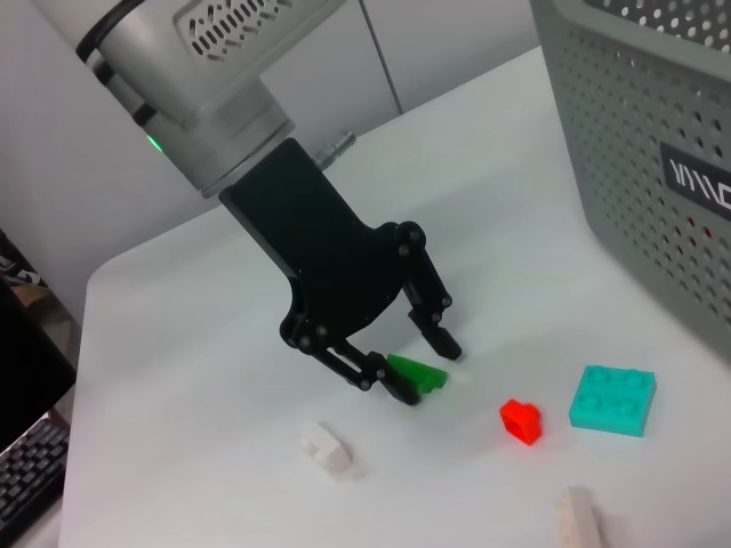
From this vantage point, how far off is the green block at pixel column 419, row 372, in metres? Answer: Around 0.378 m
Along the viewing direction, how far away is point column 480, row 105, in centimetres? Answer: Around 63.0 cm
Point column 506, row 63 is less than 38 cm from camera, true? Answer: No
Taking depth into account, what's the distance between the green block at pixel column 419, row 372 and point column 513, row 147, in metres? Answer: Around 0.245 m
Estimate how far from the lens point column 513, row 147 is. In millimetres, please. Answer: Around 547 mm
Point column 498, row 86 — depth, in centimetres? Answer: Around 64.7 cm
